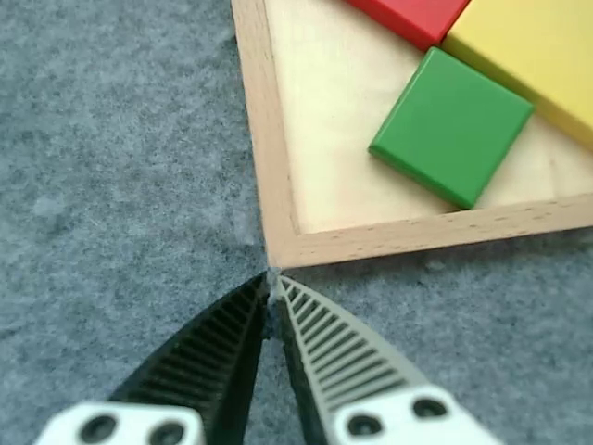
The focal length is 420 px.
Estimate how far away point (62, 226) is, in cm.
13.7
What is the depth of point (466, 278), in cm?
12.7
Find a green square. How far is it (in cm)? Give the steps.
Pixel: (451, 125)
Endpoints: (418, 182), (483, 76)
Size in pixels = sqrt((483 - 418)^2 + (182 - 76)^2) = 124 px
True size ≈ 3.5 cm
Distance = focal length * true size / size in pixels = 420 * 3.5 / 124 = 11.9 cm
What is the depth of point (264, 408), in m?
0.130
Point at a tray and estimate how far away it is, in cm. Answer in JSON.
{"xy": [261, 139], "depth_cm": 12.9}
